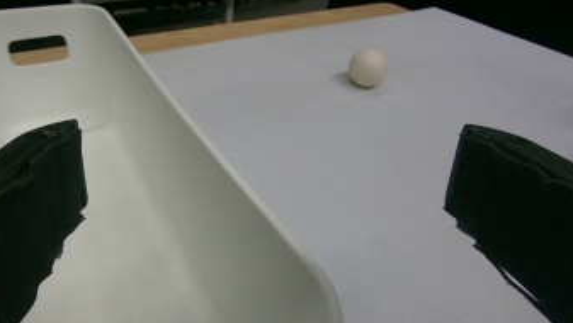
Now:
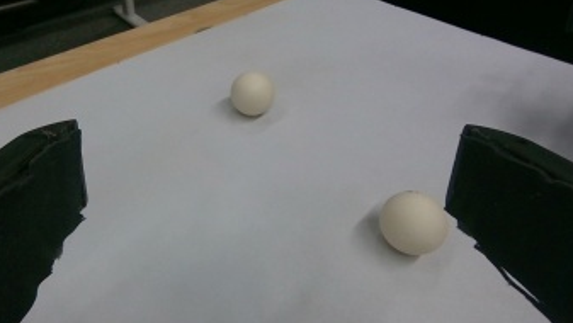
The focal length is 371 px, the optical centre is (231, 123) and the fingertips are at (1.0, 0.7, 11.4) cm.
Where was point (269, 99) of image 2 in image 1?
[382, 74]
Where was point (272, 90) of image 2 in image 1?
[386, 68]
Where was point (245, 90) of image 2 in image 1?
[363, 62]
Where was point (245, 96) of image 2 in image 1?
[363, 67]
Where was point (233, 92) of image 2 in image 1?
[352, 63]
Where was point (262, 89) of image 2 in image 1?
[378, 63]
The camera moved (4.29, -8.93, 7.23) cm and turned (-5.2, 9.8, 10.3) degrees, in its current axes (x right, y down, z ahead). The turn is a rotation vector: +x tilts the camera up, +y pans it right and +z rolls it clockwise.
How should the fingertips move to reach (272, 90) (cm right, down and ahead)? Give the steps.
Match in image 1: (386, 68)
Lens distortion: small
Corrected for the turn = (386, 68) rotated by (5.2, -9.8, -10.3) degrees = (304, 16)
Parallax in y = 16 − 90 = -74 px
Pixels from centre = 16 − 123 = -107 px
Depth = (focal length × move down − pixels from centre × move ahead) ÷ parallax = (371 × (-8.93) − (-107) × 7.23) ÷ (-74) = (-3313.03 − (-773.61)) ÷ (-74) = -2539.42 ÷ (-74) = 34.3 cm
Right of the camera = (x − centre x) × depth ÷ focal length = (272 − 231) × 34.3 ÷ 371 = 3.8 cm
Down from the camera = (y − centre y) × depth ÷ focal length = (90 − 123) × 34.3 ÷ 371 = -3.1 cm
Offset = (right, down, depth) − fingertips = (3.8, -3.1, 34.3) − (1.0, 0.7, 11.4) = (2.8, -3.8, 22.9) cm
Would closing now pinch that exact spot? no
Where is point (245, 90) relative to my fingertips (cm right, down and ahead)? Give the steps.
Match in image 1: (363, 62)
Lens distortion: small
Corrected for the turn = (363, 62) rotated by (5.2, -9.8, -10.3) degrees = (282, 13)
Parallax in y = 13 − 90 = -77 px
Pixels from centre = 13 − 123 = -110 px
Depth = (focal length × move down − pixels from centre × move ahead) ÷ parallax = (371 × (-8.93) − (-110) × 7.23) ÷ (-77) = (-3313.03 − (-795.3)) ÷ (-77) = -2517.73 ÷ (-77) = 32.7 cm
Right of the camera = (x − centre x) × depth ÷ focal length = (245 − 231) × 32.7 ÷ 371 = 1.2 cm
Down from the camera = (y − centre y) × depth ÷ focal length = (90 − 123) × 32.7 ÷ 371 = -2.9 cm
Offset = (right, down, depth) − fingertips = (1.2, -2.9, 32.7) − (1.0, 0.7, 11.4) = (0.2, -3.6, 21.3) cm
Would closing now pinch that exact spot? no
